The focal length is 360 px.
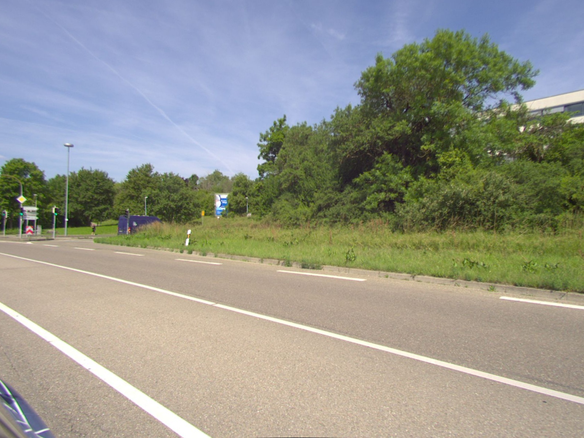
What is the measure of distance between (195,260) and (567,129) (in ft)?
70.2

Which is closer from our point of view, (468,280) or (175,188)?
(468,280)

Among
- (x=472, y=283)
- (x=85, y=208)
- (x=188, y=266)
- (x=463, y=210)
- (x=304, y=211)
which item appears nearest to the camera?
(x=472, y=283)

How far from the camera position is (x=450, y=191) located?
16.2m

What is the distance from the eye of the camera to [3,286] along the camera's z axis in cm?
921

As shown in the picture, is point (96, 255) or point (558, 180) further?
point (96, 255)

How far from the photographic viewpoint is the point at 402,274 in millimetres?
9061

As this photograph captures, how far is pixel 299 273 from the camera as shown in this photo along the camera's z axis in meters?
10.5

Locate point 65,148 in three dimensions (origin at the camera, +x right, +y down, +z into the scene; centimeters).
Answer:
(-2980, -901, 4869)

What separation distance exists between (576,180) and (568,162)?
22.8ft

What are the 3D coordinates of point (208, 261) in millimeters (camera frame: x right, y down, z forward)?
(-3267, 1637, 14425)

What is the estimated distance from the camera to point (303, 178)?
2901 centimetres

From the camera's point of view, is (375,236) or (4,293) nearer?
(4,293)

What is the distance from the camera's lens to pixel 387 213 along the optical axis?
68.5 ft

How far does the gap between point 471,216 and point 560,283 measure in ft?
31.3

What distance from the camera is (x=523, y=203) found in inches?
576

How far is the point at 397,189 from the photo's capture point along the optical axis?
2012 centimetres

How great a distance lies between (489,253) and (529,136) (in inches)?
480

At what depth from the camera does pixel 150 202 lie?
225 feet

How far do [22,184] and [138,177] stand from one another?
722 inches

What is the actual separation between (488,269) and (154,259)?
12963 mm

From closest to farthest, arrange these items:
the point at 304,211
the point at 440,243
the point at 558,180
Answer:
the point at 440,243 → the point at 558,180 → the point at 304,211

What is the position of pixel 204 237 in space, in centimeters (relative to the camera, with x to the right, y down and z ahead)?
(-546, 113, 2303)
